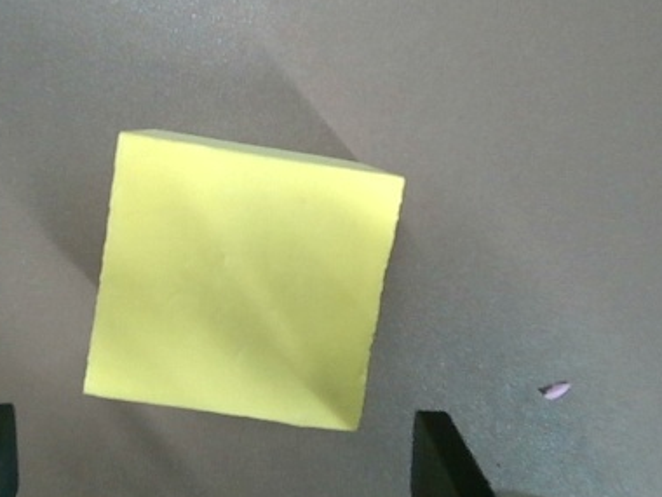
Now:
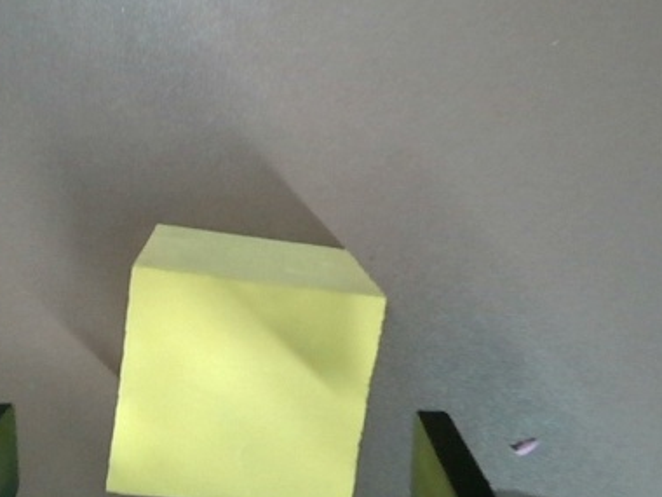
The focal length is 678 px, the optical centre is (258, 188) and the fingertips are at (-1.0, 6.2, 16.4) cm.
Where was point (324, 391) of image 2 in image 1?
[333, 285]
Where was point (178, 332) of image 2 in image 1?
[168, 209]
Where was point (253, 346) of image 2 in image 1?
[253, 229]
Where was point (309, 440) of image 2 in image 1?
[314, 343]
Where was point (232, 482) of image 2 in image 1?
[227, 388]
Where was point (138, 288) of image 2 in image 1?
[124, 158]
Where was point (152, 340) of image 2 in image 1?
[138, 219]
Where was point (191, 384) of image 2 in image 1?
[181, 271]
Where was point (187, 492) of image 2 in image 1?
[175, 398]
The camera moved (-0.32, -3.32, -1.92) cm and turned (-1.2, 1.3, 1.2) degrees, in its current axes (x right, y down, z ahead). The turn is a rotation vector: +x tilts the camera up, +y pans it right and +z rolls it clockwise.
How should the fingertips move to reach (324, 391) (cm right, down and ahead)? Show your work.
Same point in image 1: (333, 285)
Lens distortion: small
With the camera's turn undone = (333, 285) rotated by (1.2, -1.3, -1.2) degrees = (319, 269)
Disparity in y = 269 - 391 = -122 px
Pixels from centre = 269 - 188 = 81 px
Depth = (focal length * move down - pixels from centre * move ahead) / disparity = (678 * (-3.32) - 81 * (-1.92)) / (-122) = (-2250.96 - (-155.52)) / (-122) = -2095.44 / (-122) = 17.2 cm
Right of the camera = (x - centre x) * depth / focal length = (324 - 258) * 17.2 / 678 = 1.7 cm
Down from the camera = (y - centre y) * depth / focal length = (391 - 188) * 17.2 / 678 = 5.1 cm
Offset = (right, down, depth) - fingertips = (1.7, 5.1, 17.2) - (-1.0, 6.2, 16.4) = (2.7, -1.1, 0.8) cm
Between the fingers? maybe
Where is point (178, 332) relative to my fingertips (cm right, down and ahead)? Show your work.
Same point in image 1: (168, 209)
Lens distortion: small
With the camera's turn undone = (168, 209) rotated by (1.2, -1.3, -1.2) degrees = (153, 197)
Disparity in y = 197 - 332 = -135 px
Pixels from centre = 197 - 188 = 9 px
Depth = (focal length * move down - pixels from centre * move ahead) / disparity = (678 * (-3.32) - 9 * (-1.92)) / (-135) = (-2250.96 - (-17.28)) / (-135) = -2233.68 / (-135) = 16.5 cm
Right of the camera = (x - centre x) * depth / focal length = (178 - 258) * 16.5 / 678 = -1.9 cm
Down from the camera = (y - centre y) * depth / focal length = (332 - 188) * 16.5 / 678 = 3.5 cm
Offset = (right, down, depth) - fingertips = (-1.9, 3.5, 16.5) - (-1.0, 6.2, 16.4) = (-0.9, -2.7, 0.1) cm
Between the fingers? no
